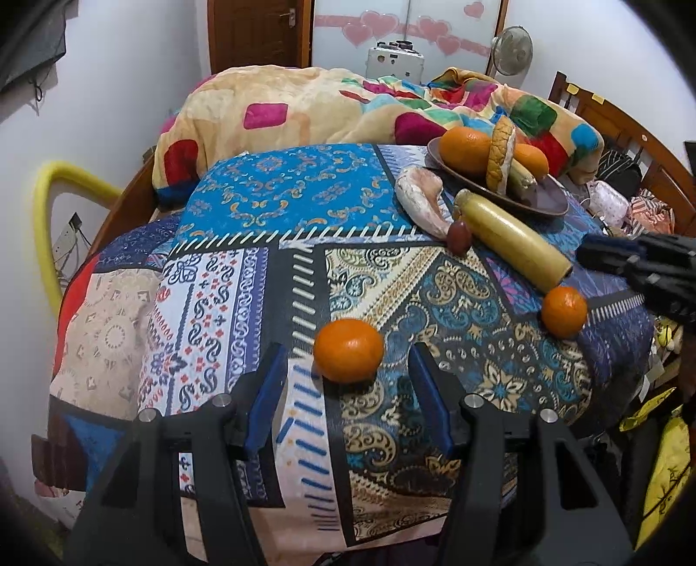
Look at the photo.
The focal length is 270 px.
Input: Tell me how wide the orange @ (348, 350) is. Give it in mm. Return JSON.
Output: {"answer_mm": 33}
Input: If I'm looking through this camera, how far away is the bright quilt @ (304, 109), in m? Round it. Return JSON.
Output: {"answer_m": 0.47}
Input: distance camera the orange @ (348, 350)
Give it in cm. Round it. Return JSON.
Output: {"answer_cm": 11}
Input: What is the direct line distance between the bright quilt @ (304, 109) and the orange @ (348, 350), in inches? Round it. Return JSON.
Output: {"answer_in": 21}
